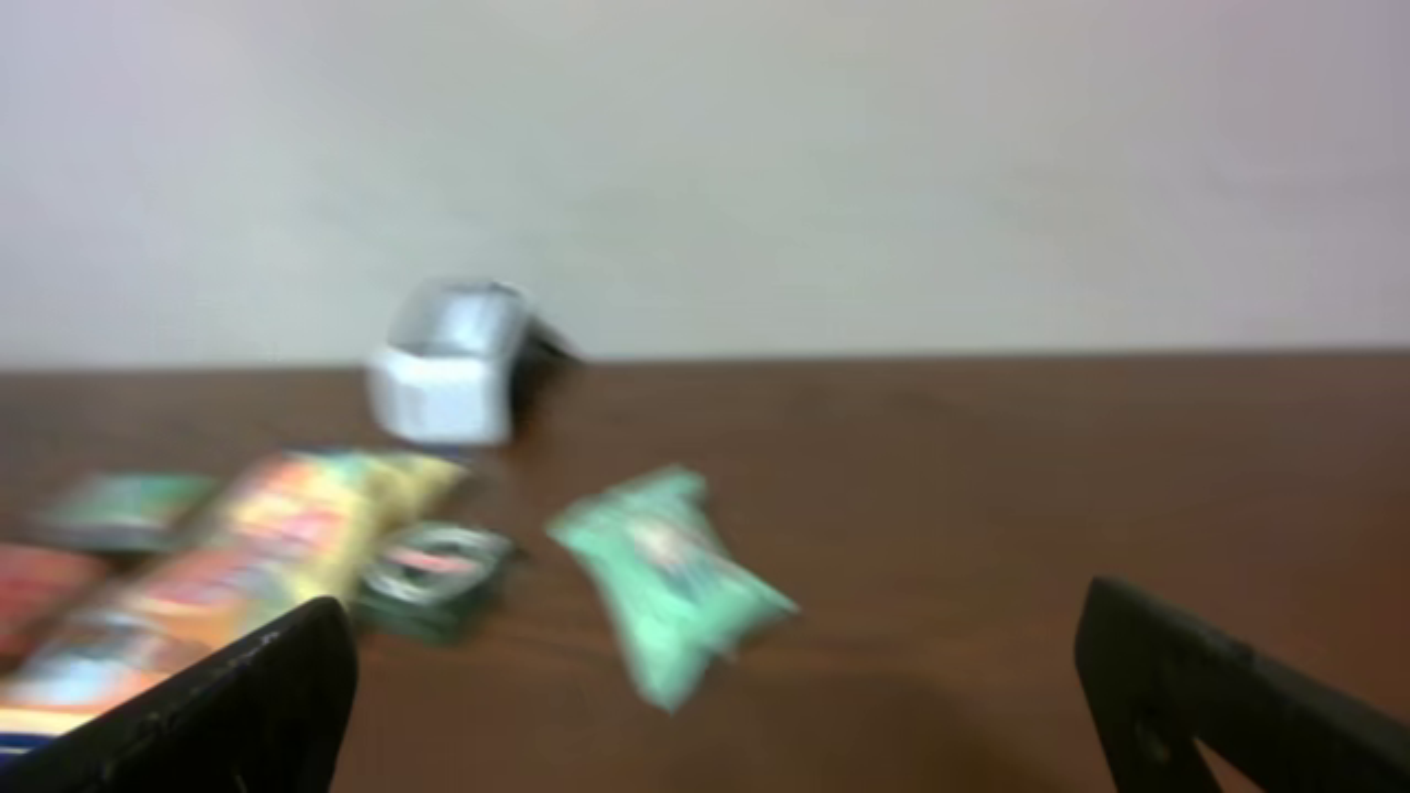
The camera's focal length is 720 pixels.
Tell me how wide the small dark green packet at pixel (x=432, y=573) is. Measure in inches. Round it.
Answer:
3
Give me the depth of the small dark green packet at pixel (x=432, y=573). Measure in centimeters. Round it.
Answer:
36
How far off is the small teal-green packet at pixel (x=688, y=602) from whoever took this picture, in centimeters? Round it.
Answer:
33
